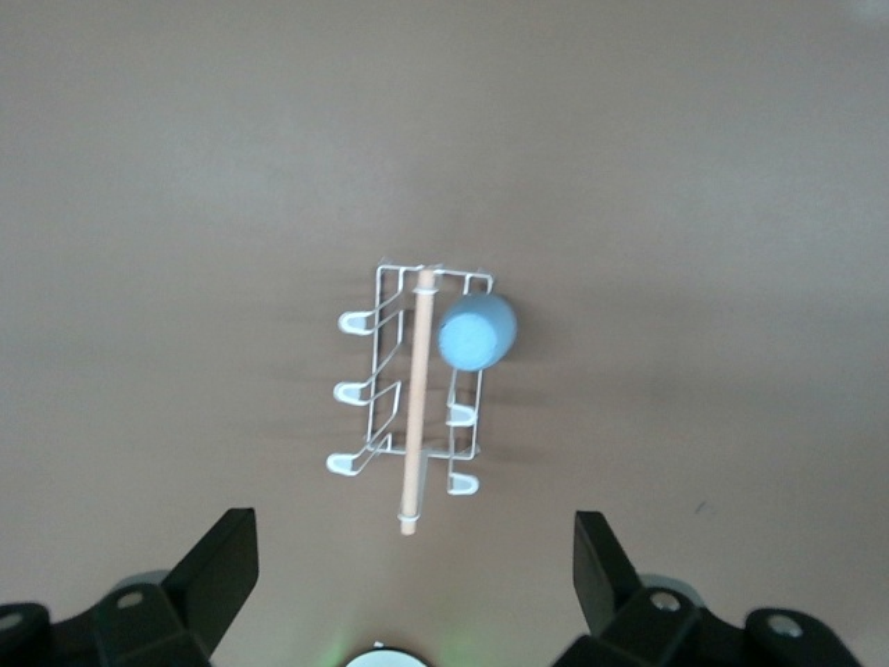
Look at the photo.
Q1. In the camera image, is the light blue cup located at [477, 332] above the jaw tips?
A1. yes

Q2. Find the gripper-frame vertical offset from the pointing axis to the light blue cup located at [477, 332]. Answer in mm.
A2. up: 40 millimeters

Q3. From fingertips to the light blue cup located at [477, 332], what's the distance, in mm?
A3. about 329 millimeters

